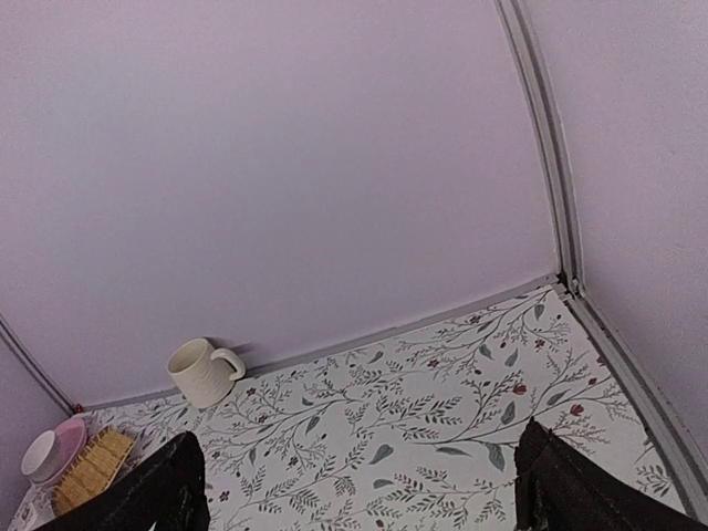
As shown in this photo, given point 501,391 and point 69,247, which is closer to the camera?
point 501,391

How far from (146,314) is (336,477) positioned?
44.8 centimetres

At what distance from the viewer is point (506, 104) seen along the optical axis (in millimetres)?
433

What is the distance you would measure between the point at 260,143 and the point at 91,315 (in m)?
0.501

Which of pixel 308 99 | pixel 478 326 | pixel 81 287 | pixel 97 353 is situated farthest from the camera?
pixel 97 353

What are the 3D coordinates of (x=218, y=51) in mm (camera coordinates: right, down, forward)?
(-175, -270, 408)

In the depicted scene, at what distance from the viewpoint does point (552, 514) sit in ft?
0.242

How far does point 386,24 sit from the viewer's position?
1.285ft

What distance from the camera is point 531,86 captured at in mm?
403

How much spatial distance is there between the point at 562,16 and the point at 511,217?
0.288 metres

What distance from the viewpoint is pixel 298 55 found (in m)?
0.412

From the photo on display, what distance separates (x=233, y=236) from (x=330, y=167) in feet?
0.574

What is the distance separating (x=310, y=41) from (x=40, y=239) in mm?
602

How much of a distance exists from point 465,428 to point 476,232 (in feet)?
0.895

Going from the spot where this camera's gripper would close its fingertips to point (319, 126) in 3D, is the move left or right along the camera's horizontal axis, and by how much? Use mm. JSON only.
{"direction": "left", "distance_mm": 48}

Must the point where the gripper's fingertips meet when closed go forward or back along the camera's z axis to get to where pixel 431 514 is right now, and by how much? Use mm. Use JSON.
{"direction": "forward", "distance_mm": 209}

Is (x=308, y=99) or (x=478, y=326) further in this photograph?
(x=478, y=326)

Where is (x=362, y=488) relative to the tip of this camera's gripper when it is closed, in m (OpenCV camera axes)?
(0.006, 0.190, 0.264)

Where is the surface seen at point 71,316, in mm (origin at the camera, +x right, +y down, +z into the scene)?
(-588, 111, 623)

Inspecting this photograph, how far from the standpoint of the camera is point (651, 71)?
0.204 m

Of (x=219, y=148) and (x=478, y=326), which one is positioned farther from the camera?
(x=478, y=326)

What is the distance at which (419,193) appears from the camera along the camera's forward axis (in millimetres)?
495

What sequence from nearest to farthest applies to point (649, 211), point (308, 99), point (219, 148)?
point (649, 211) < point (308, 99) < point (219, 148)

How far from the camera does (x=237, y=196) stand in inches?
19.78

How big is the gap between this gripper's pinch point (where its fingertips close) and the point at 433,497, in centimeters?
29.7

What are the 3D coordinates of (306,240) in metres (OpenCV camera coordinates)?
(-0.069, -0.032, 0.532)

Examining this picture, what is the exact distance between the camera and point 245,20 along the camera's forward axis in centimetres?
38.9
